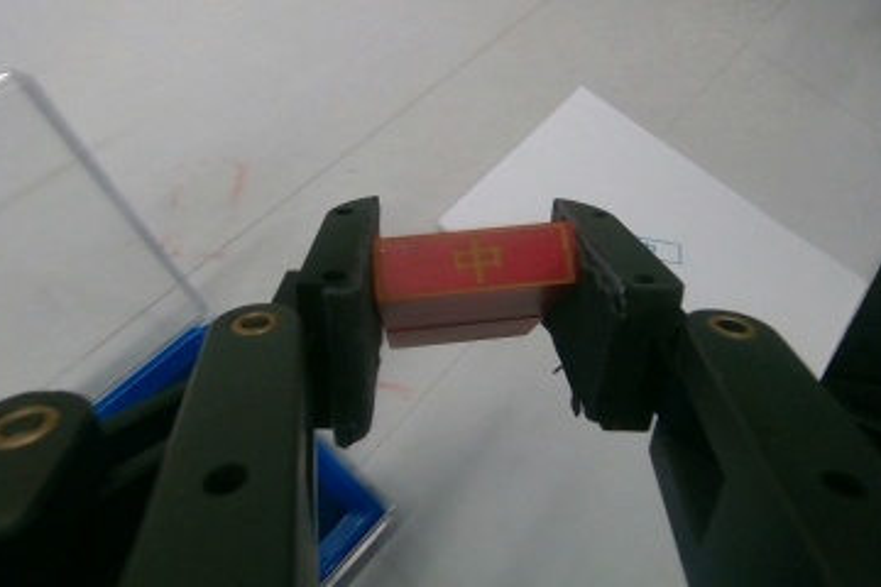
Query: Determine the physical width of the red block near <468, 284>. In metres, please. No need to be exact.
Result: 0.03 metres
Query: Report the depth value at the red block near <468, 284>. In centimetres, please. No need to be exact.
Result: It's about 9 centimetres away.
